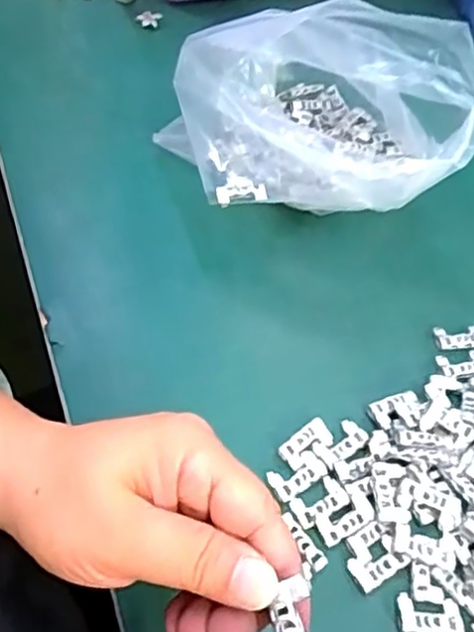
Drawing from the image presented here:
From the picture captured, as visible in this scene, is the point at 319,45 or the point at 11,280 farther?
the point at 11,280

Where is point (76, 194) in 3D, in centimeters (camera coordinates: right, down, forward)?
(-11.1, -8.4, 42.9)

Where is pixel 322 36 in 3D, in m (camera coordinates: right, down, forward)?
(0.055, -0.185, 0.416)

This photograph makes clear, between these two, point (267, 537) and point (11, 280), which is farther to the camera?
point (11, 280)

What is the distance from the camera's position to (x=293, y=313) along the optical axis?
15.74 inches

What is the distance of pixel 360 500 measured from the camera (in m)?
0.341

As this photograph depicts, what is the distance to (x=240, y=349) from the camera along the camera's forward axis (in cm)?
37.9

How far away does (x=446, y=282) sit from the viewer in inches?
16.92

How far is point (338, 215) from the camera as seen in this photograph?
17.24 inches

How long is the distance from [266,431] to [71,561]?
16.0 cm

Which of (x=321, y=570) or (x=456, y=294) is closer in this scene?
(x=321, y=570)

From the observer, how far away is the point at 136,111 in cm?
46.9

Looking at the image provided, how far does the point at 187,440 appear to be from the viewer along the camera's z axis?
0.224 m

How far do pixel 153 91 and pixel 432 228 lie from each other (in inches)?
9.10

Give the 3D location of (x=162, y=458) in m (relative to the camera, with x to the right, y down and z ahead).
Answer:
(-0.026, 0.048, 0.220)

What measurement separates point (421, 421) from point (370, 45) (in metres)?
0.226

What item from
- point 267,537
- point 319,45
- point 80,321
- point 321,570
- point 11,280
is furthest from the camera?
point 11,280

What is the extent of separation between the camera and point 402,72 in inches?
15.19

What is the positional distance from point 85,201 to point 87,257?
4.8 cm

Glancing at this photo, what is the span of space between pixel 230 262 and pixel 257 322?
0.045m

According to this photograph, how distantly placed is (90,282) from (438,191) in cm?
25.7

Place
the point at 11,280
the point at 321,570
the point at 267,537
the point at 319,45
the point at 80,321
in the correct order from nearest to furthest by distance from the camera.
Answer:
the point at 267,537 < the point at 321,570 < the point at 80,321 < the point at 319,45 < the point at 11,280

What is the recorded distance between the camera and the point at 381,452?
354 mm
